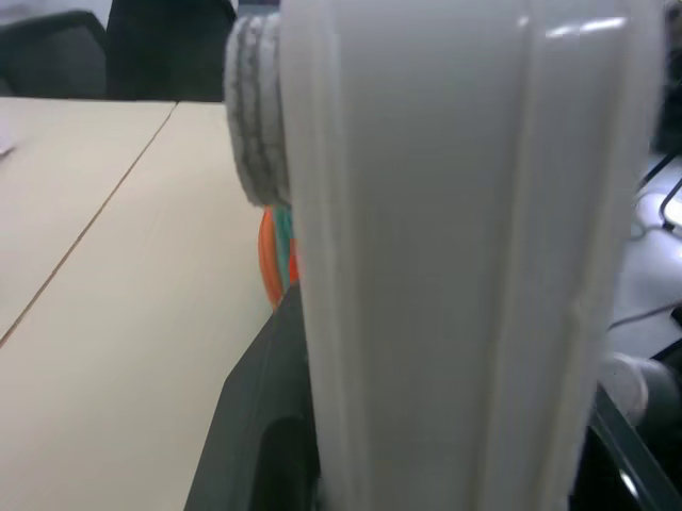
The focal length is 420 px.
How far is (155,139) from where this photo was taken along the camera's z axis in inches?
20.34

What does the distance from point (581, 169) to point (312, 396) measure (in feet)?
0.156

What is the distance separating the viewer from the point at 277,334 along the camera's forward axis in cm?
6.9

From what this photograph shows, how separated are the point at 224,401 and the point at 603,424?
5.9 cm

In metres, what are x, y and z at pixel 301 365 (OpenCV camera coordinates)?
(-0.006, 0.016, 0.064)

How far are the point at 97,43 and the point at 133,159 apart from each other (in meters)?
0.669

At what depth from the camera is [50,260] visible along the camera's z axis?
339 millimetres

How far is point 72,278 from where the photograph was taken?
12.77 inches

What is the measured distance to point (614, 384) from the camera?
0.359 metres

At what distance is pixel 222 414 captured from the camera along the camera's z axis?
2.37 inches

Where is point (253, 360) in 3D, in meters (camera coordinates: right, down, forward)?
(-0.013, 0.016, 0.066)

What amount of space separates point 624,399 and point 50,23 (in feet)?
3.784

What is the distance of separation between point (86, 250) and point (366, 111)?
367 millimetres

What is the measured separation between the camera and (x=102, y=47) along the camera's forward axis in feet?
3.106

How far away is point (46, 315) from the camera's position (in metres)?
0.294

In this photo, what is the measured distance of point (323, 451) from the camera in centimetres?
6.0

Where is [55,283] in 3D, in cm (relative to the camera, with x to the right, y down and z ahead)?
(-21.6, 1.9, 31.9)

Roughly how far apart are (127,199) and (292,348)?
0.407 meters
